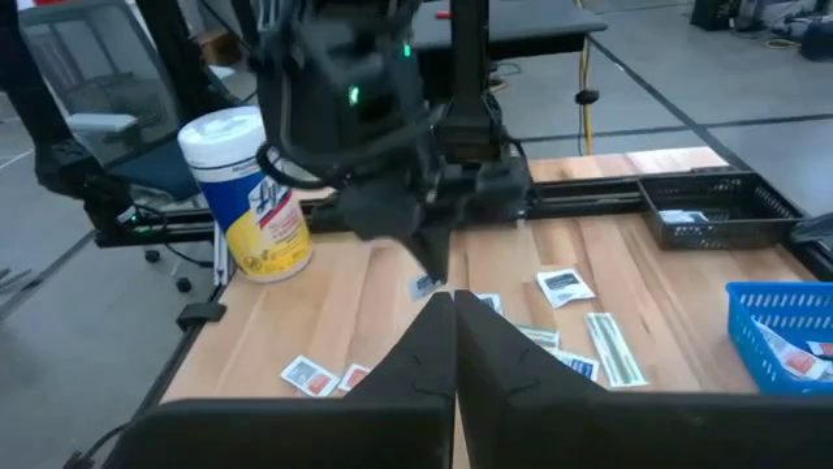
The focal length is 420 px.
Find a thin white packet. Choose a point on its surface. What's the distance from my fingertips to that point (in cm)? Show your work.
Where the fingertips would meet: pixel (453, 308), depth ≈ 10.9 cm
Thin white packet: pixel (562, 284), depth ≈ 50.4 cm
Ahead = object depth − fingertip depth = 50.4 − 10.9 = 39.5 cm
Right of the fingertips ≈ 17.0 cm
Down from the fingertips ≈ 3.9 cm
Distance = √(ahead² + right² + down²) = √(39.5² + 17.0² + 3.9²) = 43.2 cm
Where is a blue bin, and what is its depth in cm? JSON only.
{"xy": [788, 305], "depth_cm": 40.2}
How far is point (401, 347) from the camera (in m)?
0.073
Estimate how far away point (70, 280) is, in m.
2.103
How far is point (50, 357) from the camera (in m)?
1.700
